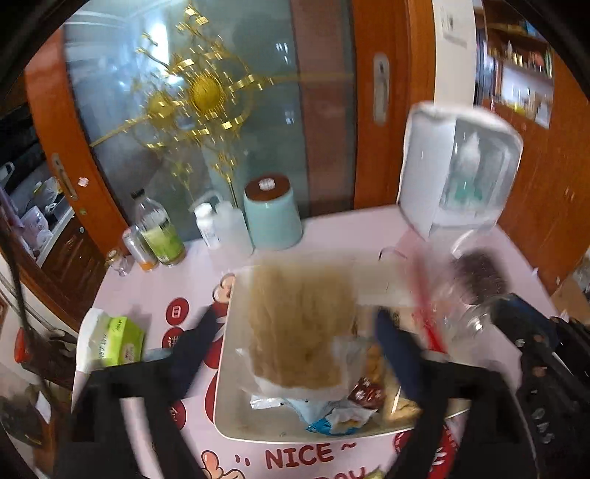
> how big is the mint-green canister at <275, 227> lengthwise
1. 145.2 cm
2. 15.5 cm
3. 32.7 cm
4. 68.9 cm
2.
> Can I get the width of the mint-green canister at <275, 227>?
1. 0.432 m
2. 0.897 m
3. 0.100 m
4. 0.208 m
3.
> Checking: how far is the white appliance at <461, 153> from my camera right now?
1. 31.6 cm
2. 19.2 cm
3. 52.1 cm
1.
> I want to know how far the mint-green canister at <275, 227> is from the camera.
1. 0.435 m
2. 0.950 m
1.
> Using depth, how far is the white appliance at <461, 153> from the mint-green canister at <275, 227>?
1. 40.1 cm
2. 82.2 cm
1.
